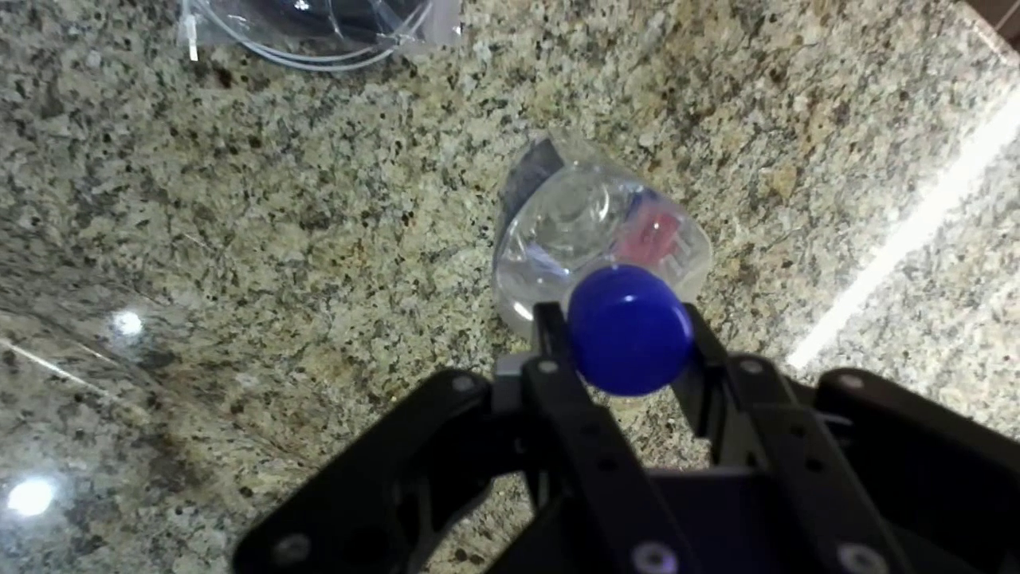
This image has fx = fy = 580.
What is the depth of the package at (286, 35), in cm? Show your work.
Physical size ≈ 17.1 cm
Opposite edges: (178, 35), (459, 35)
Size in pixels = 459 - 178 = 281 px
Distance from the camera = focal length * physical size / size in pixels = 580 * 17.1 / 281 = 35.3 cm
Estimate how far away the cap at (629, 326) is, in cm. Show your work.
Physical size ≈ 3.4 cm
Opposite edges: (616, 265), (644, 393)
Size in pixels = sqrt((644 - 616)^2 + (393 - 265)^2) = 131 px
Distance from the camera = focal length * physical size / size in pixels = 580 * 3.4 / 131 = 15.1 cm
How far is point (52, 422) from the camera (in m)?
0.299
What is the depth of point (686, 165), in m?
0.400
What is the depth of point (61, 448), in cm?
30.3
